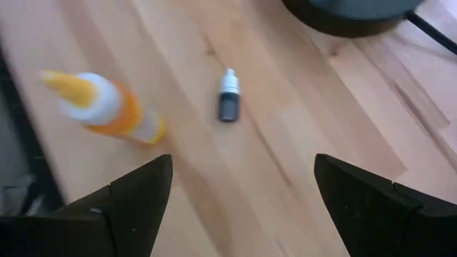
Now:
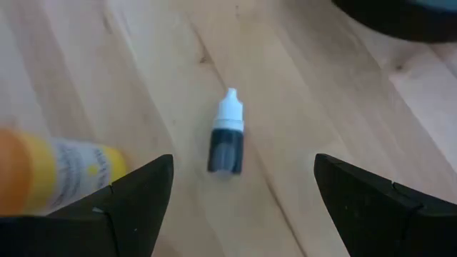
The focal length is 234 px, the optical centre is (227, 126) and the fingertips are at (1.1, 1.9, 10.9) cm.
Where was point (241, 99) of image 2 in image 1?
[236, 75]
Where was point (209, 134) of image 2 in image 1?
[216, 98]
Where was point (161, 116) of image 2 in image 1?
[183, 88]
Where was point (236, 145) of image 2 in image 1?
[235, 101]
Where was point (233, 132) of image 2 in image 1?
[232, 94]
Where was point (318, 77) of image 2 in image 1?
[284, 61]
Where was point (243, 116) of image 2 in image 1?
[239, 85]
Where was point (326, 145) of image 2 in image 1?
[292, 105]
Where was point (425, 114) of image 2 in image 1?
[354, 85]
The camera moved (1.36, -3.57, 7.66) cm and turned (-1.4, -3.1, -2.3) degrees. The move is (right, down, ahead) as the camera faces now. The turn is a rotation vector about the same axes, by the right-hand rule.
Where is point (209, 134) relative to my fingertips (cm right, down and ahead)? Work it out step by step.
Match in image 1: (216, 98)
Lens distortion: small
With the camera's turn undone = (216, 98) rotated by (1.4, 3.1, 2.3) degrees = (230, 92)
Disparity in y = 92 - 134 = -42 px
Pixels from centre = 92 - 126 = -34 px
Depth = (focal length · move down - pixels from centre · move ahead) / disparity = (234 · (-3.57) - (-34) · 7.66) / (-42) = (-835.38 - (-260.44)) / (-42) = -574.94 / (-42) = 13.7 cm
Right of the camera = (x - centre x) · depth / focal length = (209 - 227) · 13.7 / 234 = -1.1 cm
Down from the camera = (y - centre y) · depth / focal length = (134 - 126) · 13.7 / 234 = 0.5 cm
From the fingertips = (right, down, depth) - fingertips = (-1.1, 0.5, 13.7) - (1.1, 1.9, 10.9) = (-2.2, -1.4, 2.8) cm
If I closed now, would that point be between the fingertips? no
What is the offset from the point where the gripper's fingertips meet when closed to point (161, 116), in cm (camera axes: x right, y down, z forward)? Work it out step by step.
Match in image 1: (183, 88)
Lens distortion: small
With the camera's turn undone = (183, 88) rotated by (1.4, 3.1, 2.3) degrees = (197, 81)
Disparity in x = 197 - 161 = 36 px
Pixels from centre = 197 - 227 = -30 px
Depth = (focal length · move right - pixels from centre · move ahead) / disparity = (234 · 1.36 - (-30) · 7.66) / 36 = (318.24 - (-229.8)) / 36 = 548.04 / 36 = 15.2 cm
Right of the camera = (x - centre x) · depth / focal length = (161 - 227) · 15.2 / 234 = -4.3 cm
Down from the camera = (y - centre y) · depth / focal length = (116 - 126) · 15.2 / 234 = -0.6 cm
From the fingertips = (right, down, depth) - fingertips = (-4.3, -0.6, 15.2) - (1.1, 1.9, 10.9) = (-5.4, -2.5, 4.3) cm
If I closed now, would that point be between the fingertips? no
